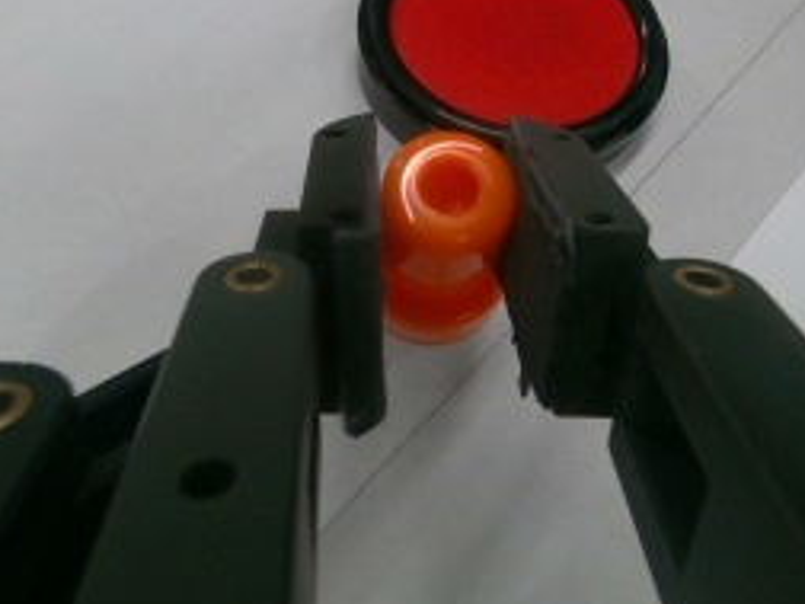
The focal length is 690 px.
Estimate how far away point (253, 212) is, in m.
0.137
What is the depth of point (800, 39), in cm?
17.2
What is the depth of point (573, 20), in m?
0.152
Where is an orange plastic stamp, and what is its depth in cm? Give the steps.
Pixel: (445, 177)
Endpoints: (448, 132), (448, 340)
Size in the image = 340 - 132 = 208 px
Actual size ≈ 3.2 cm
Depth = focal length * actual size / size in the image = 690 * 3.2 / 208 = 10.6 cm
